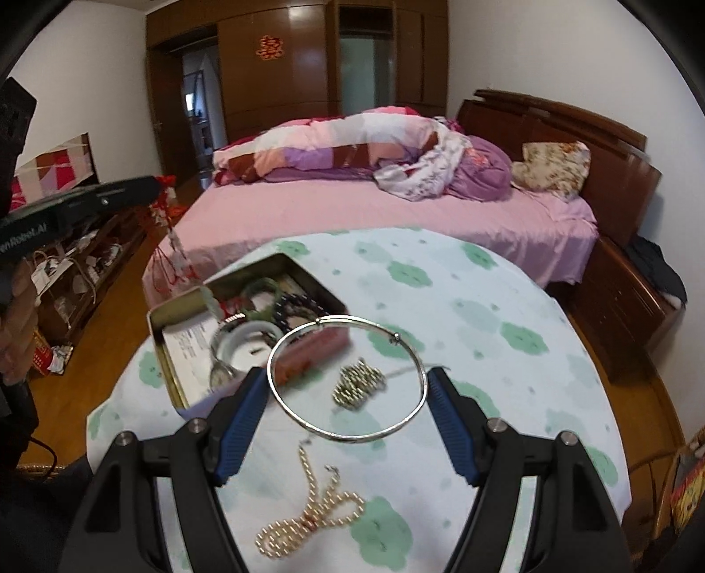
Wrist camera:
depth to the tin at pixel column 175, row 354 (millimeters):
263
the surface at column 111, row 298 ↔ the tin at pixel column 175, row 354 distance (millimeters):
1658
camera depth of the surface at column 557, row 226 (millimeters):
915
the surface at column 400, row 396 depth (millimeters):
247
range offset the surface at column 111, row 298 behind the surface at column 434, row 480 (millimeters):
1059
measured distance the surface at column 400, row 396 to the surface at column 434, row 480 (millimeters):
91
